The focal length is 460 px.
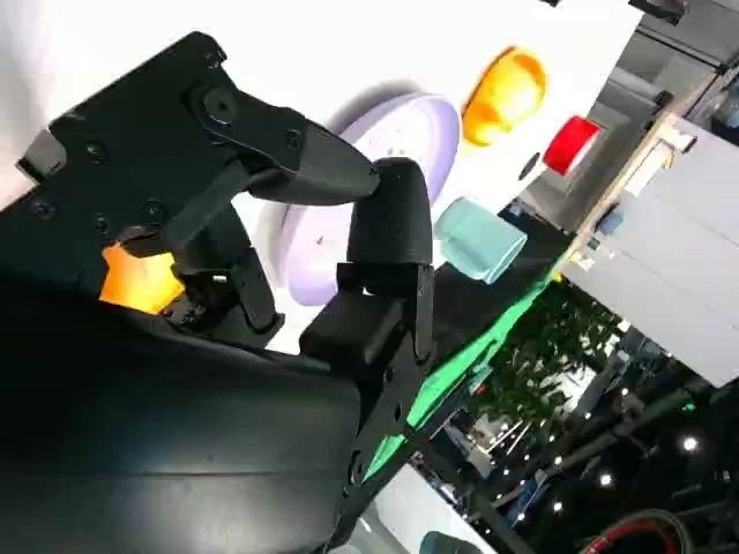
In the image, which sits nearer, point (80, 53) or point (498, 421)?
point (80, 53)

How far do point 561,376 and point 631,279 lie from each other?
6.644 ft

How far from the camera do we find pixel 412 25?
10.97 inches

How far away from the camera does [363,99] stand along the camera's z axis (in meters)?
0.289

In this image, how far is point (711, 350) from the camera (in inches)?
94.25

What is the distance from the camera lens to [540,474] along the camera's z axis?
14.734 ft

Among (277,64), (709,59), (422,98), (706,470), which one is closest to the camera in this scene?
(277,64)

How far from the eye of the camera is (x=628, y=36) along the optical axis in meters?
0.674

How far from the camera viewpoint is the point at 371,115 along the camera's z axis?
0.282 meters

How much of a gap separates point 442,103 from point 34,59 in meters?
0.255

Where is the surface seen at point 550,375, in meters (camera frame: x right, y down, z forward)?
(1.662, 0.872, 4.160)

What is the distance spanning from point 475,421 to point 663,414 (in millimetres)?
1743

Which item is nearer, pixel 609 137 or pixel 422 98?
pixel 422 98

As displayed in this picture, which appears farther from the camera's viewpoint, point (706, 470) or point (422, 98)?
point (706, 470)

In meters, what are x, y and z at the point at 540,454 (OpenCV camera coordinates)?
(1.704, 1.726, 4.482)

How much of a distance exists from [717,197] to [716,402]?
2936 millimetres

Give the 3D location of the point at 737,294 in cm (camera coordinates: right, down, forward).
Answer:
(177.2, 6.5, 215.9)

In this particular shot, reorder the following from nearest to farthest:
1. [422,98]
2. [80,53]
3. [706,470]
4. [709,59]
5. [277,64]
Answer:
[80,53], [277,64], [422,98], [709,59], [706,470]

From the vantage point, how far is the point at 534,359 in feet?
13.488

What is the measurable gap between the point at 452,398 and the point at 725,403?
3.898 meters

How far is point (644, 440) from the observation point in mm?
4256

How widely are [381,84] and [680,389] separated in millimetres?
4880

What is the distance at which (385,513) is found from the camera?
210.6 cm
